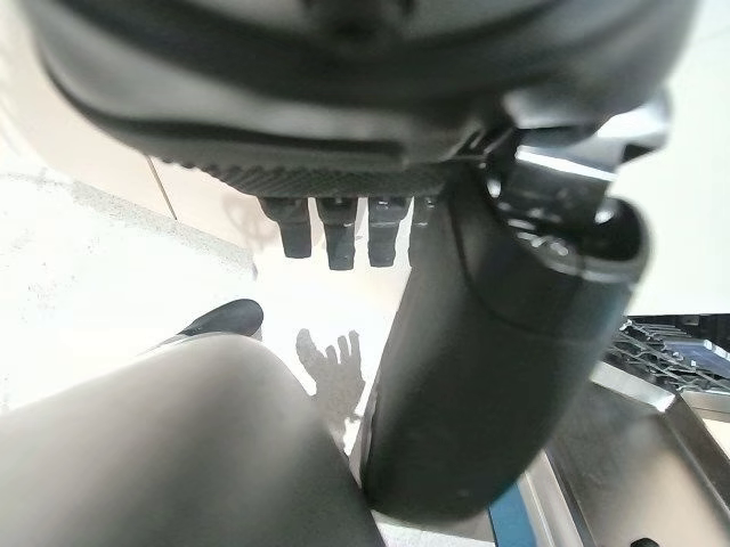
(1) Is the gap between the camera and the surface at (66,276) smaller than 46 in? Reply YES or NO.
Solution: YES.
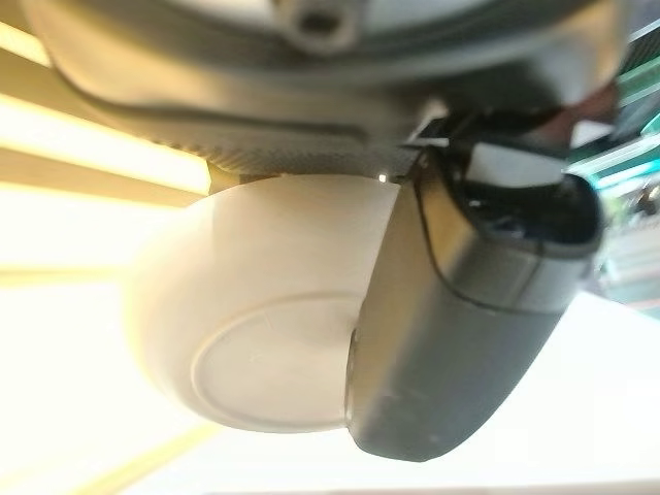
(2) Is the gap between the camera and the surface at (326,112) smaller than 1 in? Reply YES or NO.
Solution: NO.
